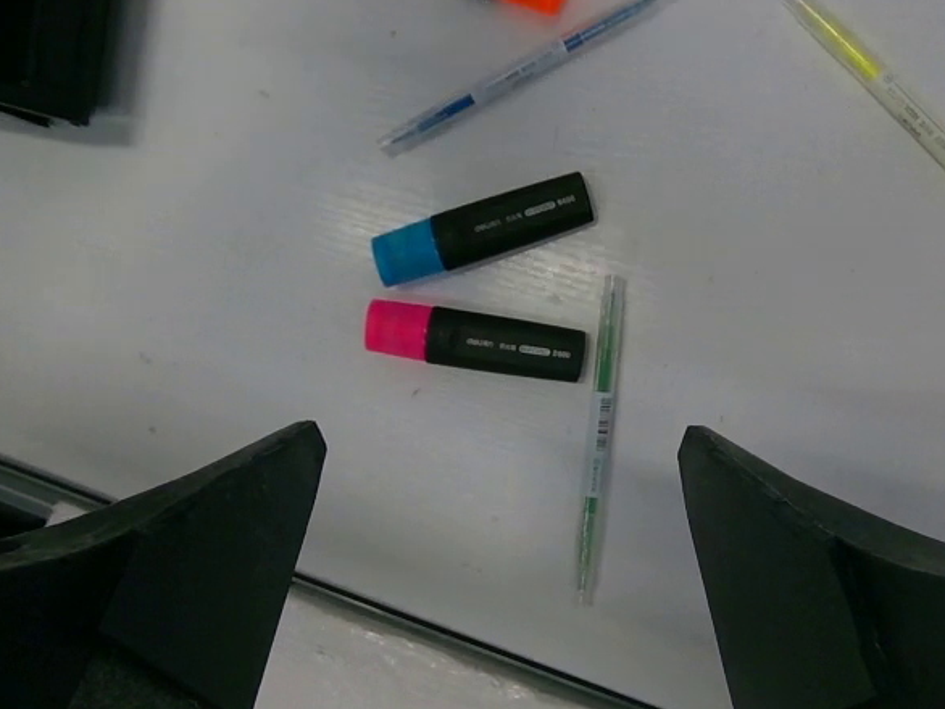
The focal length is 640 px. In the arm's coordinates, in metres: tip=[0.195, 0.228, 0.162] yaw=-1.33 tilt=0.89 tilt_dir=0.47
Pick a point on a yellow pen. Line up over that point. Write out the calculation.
Yellow pen: pixel (911, 115)
Where the gripper would land: (596, 400)
Offset right in the image ≈ 0.129 m
Offset up in the image ≈ 0.120 m
Image right, in the arm's axes = (cos(yaw), sin(yaw)) = (cos(-1.33), sin(-1.33)) = (0.238, -0.971)
Image up, in the arm's axes = (-sin(yaw), cos(yaw)) = (0.971, 0.238)
Move = offset right × image right + offset up × image up = 0.129 × (0.238, -0.971) + 0.120 × (0.971, 0.238) = (0.147, -0.097) m
Goal = tip + move = (0.195, 0.228) + (0.147, -0.097) = (0.342, 0.131) m
Distance to move = √(0.147² + (-0.097)²) = 0.176 m
Already lined up (within 0.02 m)? 0.176 ≥ 0.02, so no
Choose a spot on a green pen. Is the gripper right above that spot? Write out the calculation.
Green pen: pixel (599, 434)
Where the gripper would land: (596, 400)
Offset right in the image ≈ 0.001 m
Offset up in the image ≈ -0.016 m
Image right, in the arm's axes = (cos(yaw), sin(yaw)) = (cos(-1.33), sin(-1.33)) = (0.238, -0.971)
Image up, in the arm's axes = (-sin(yaw), cos(yaw)) = (0.971, 0.238)
Move = offset right × image right + offset up × image up = 0.001 × (0.238, -0.971) + (-0.016) × (0.971, 0.238) = (-0.015, -0.005) m
Goal = tip + move = (0.195, 0.228) + (-0.015, -0.005) = (0.180, 0.223) m
Distance to move = √((-0.015)² + (-0.005)²) = 0.016 m
Lined up (within 0.02 m)? 0.016 < 0.02, so yes
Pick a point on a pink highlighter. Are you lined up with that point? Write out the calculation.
Pink highlighter: pixel (476, 340)
Where the gripper would land: (596, 400)
Offset right in the image ≈ -0.053 m
Offset up in the image ≈ 0.026 m
Image right, in the arm's axes = (cos(yaw), sin(yaw)) = (cos(-1.33), sin(-1.33)) = (0.238, -0.971)
Image up, in the arm's axes = (-sin(yaw), cos(yaw)) = (0.971, 0.238)
Move = offset right × image right + offset up × image up = -0.053 × (0.238, -0.971) + 0.026 × (0.971, 0.238) = (0.013, 0.058) m
Goal = tip + move = (0.195, 0.228) + (0.013, 0.058) = (0.208, 0.286) m
Distance to move = √(0.013² + 0.058²) = 0.059 m
Lined up (within 0.02 m)? 0.059 ≥ 0.02, so no
